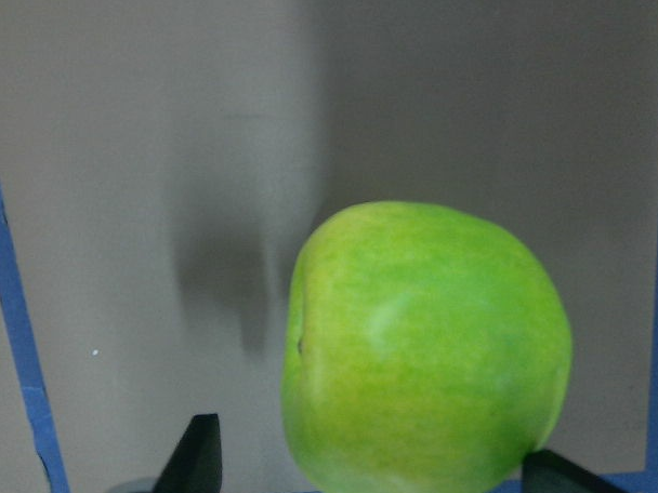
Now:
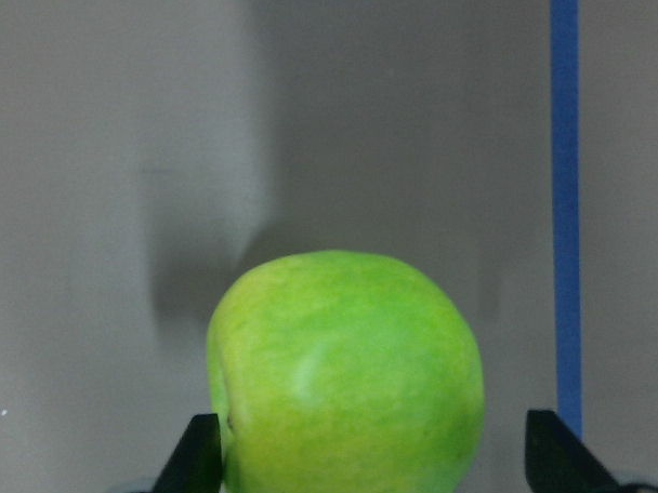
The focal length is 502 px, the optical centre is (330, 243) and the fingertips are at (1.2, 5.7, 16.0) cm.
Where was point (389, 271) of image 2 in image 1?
[492, 241]
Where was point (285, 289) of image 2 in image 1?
[381, 232]
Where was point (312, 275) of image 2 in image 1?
[411, 225]
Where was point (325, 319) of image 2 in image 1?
[414, 272]
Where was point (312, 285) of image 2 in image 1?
[409, 236]
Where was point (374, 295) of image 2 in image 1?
[472, 261]
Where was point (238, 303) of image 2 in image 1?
[332, 236]
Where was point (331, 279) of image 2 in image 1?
[430, 234]
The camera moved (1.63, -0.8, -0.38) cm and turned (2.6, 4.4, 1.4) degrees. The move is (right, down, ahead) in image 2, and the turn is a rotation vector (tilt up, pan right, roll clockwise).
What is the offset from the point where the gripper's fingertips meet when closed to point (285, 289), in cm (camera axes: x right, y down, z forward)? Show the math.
Match in image 1: (381, 232)
Lens distortion: small
With the camera's turn undone = (381, 232) rotated by (-2.6, -4.4, -1.4) degrees = (342, 254)
Parallax in x = 342 - 285 = 57 px
Pixels from centre = 342 - 330 = 12 px
Depth = (focal length * move right - pixels from centre * move ahead) / parallax = (502 * 1.63 - 12 * (-0.38)) / 57 = (818.26 - (-4.56)) / 57 = 822.82 / 57 = 14.4 cm
Right of the camera = (x - centre x) * depth / focal length = (285 - 330) * 14.4 / 502 = -1.3 cm
Down from the camera = (y - centre y) * depth / focal length = (289 - 243) * 14.4 / 502 = 1.3 cm
From the fingertips = (right, down, depth) - fingertips = (-1.3, 1.3, 14.4) - (1.2, 5.7, 16.0) = (-2.5, -4.4, -1.6) cm
Between the fingers? no
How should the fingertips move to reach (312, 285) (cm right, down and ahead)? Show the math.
Match in image 1: (409, 236)
Lens distortion: small
With the camera's turn undone = (409, 236) rotated by (-2.6, -4.4, -1.4) degrees = (370, 257)
Parallax in x = 370 - 312 = 58 px
Pixels from centre = 370 - 330 = 40 px
Depth = (focal length * move right - pixels from centre * move ahead) / parallax = (502 * 1.63 - 40 * (-0.38)) / 58 = (818.26 - (-15.2)) / 58 = 833.46 / 58 = 14.4 cm
Right of the camera = (x - centre x) * depth / focal length = (312 - 330) * 14.4 / 502 = -0.5 cm
Down from the camera = (y - centre y) * depth / focal length = (285 - 243) * 14.4 / 502 = 1.2 cm
From the fingertips = (right, down, depth) - fingertips = (-0.5, 1.2, 14.4) - (1.2, 5.7, 16.0) = (-1.7, -4.5, -1.6) cm
Between the fingers? no
